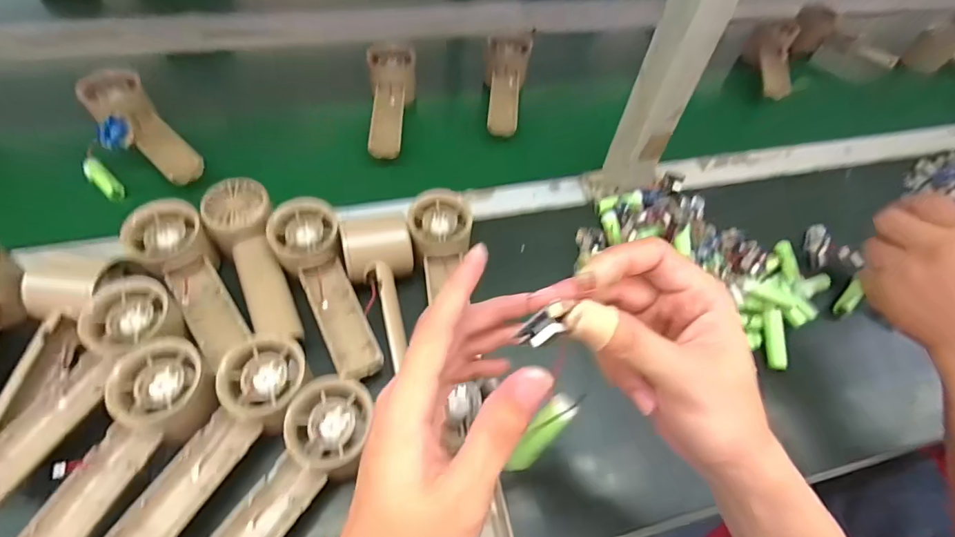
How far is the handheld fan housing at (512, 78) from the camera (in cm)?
56.5
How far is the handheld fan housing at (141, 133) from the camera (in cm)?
46.7
